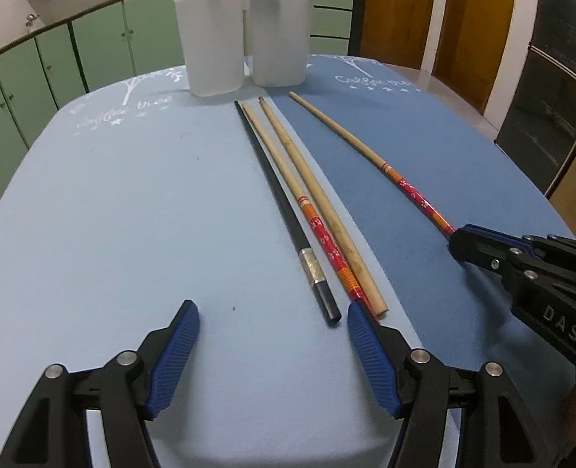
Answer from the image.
Query: Checking: how far is the black chopstick at [280, 194] from the spot at [203, 292] (centimetres)? Answer in JSON.
Result: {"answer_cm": 7.6}
Query: Depth estimate for the black chopstick at [280, 194], please. (in centimetres) Answer in JSON.
Result: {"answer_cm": 16.6}
Query: What's the distance from my viewpoint to the spot at [262, 249] (centimetres)? Answer in JSON.
Result: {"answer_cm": 14.5}
Query: How far away from the viewer does the spot at [134, 46] sit (centimetres)? Answer in JSON.
Result: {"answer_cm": 134.6}
Query: I'm trying to figure out if the spot at [364, 288] or the spot at [444, 53] is closer to the camera. Which? Answer in JSON.
Result: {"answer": "spot at [364, 288]"}
Query: From the camera's point of view, which is nearer: the spot at [411, 400] or the spot at [374, 292]? Answer in JSON.
Result: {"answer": "spot at [411, 400]"}
Query: Depth of the spot at [203, 292] from the viewer (centimetres)? Answer in JSON.
Result: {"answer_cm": 12.6}
Query: Measure the spot at [374, 292] to the spot at [444, 53], straight line. (in centimetres) Answer in JSON.
Result: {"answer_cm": 294.3}
